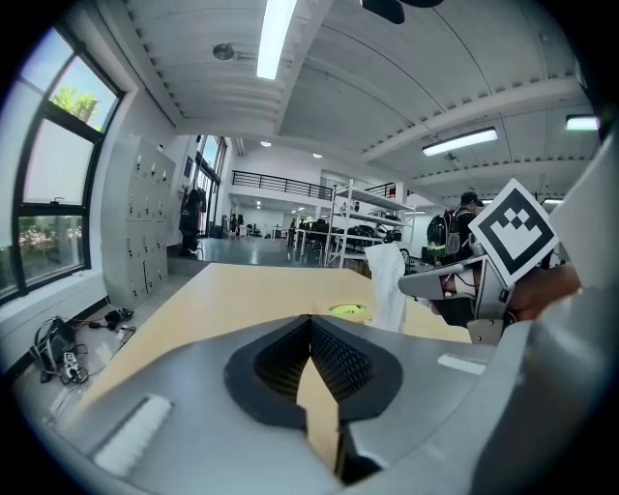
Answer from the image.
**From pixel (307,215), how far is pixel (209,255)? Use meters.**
3.700 m

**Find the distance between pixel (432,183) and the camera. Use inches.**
115.8 in

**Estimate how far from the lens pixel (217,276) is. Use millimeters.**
580 mm

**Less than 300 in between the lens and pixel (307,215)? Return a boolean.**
True

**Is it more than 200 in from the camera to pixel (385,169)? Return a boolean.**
False

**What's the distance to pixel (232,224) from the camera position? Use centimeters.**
465.0 cm

